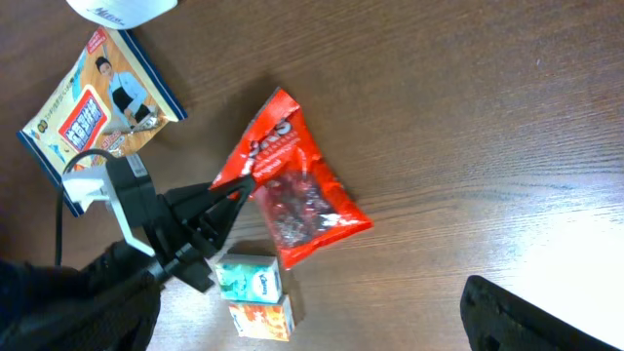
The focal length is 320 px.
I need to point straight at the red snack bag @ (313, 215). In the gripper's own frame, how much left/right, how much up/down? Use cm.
0.3cm to the right; 10.2cm down
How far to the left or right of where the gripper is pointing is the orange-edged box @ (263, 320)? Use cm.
5.7cm to the left
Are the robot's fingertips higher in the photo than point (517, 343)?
Yes
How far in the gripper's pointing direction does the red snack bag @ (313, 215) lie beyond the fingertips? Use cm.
20.7cm
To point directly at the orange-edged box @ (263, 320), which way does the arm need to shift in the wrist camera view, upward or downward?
Down
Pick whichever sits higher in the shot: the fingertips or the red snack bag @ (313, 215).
The red snack bag @ (313, 215)
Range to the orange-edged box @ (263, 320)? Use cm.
38.4cm
